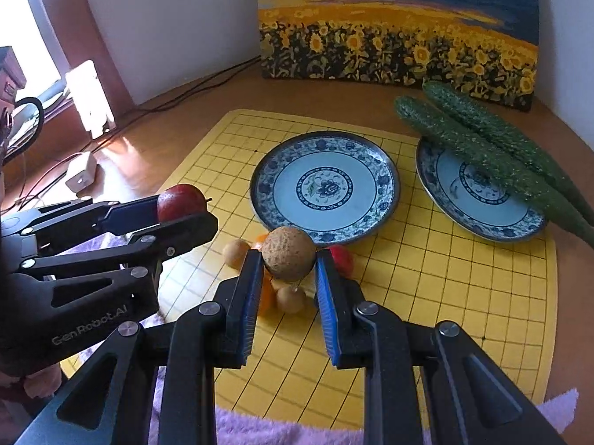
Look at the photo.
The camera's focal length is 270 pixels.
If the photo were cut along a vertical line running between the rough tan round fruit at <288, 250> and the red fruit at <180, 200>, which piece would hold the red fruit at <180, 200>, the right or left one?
left
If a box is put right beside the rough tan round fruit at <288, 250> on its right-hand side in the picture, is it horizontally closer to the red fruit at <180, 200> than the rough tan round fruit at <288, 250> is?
no
